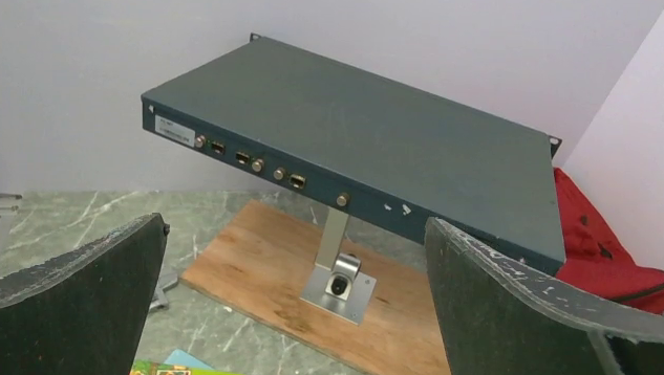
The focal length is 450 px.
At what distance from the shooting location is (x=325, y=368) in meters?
0.624

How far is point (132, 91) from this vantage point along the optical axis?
69.8cm

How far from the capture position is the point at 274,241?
0.769 metres

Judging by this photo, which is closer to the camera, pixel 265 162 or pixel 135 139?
pixel 265 162

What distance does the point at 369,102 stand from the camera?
1.898 feet

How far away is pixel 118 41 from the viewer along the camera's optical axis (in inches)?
25.43

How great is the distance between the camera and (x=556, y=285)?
0.093m

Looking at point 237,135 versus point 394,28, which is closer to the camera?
point 237,135

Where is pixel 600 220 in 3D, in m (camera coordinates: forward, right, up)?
(0.966, 0.559, -0.068)

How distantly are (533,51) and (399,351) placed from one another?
59.7cm

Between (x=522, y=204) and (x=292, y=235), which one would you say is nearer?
(x=522, y=204)

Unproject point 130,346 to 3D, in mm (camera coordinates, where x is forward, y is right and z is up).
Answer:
(122, -55, -43)

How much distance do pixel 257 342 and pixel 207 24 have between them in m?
0.470

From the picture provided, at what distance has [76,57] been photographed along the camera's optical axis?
0.641 metres

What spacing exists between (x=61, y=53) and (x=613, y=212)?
1.067m

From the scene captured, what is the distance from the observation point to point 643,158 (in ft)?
2.978

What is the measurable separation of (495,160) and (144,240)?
0.468 m
